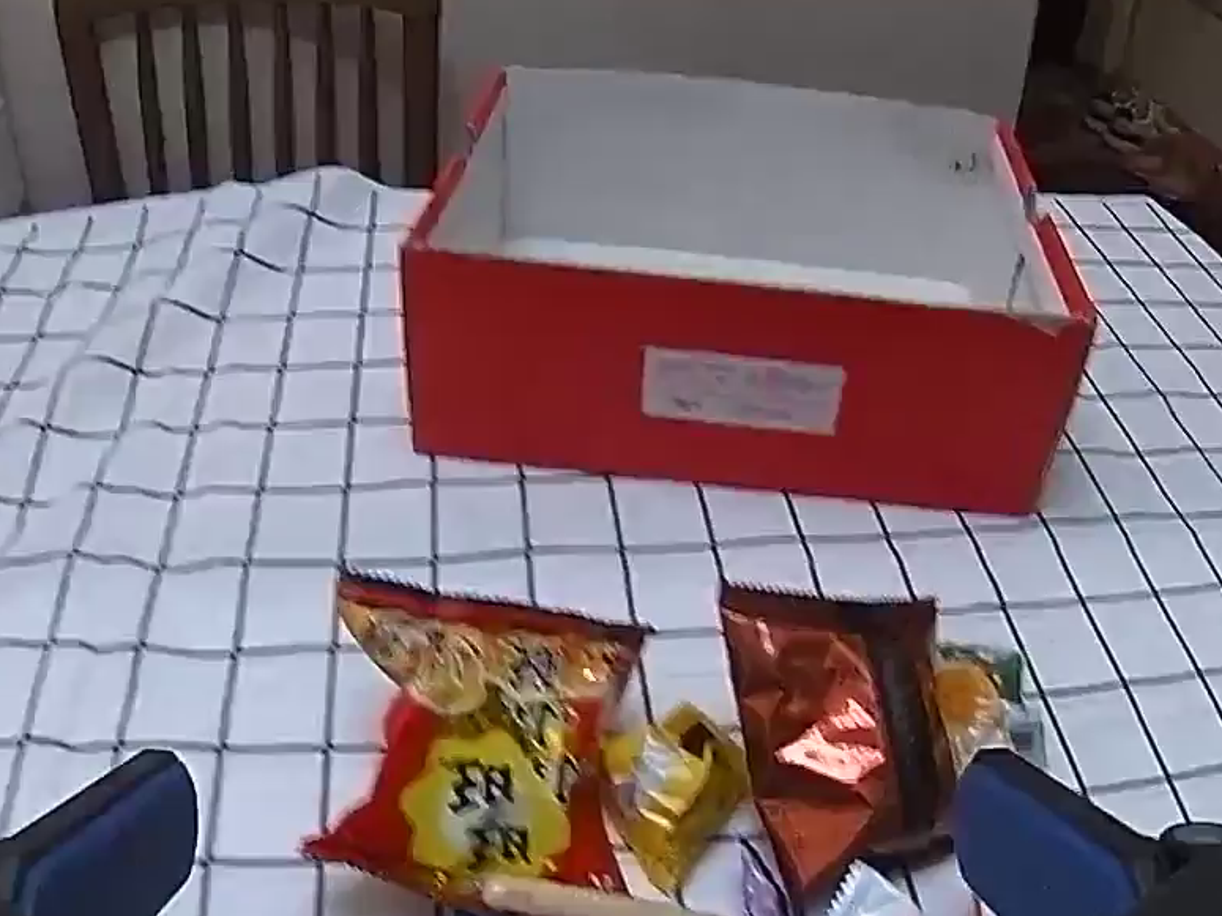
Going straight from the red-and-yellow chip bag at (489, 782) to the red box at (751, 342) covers 21 cm.
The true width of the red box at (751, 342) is 27 cm.
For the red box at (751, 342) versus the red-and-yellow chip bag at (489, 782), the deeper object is the red box.
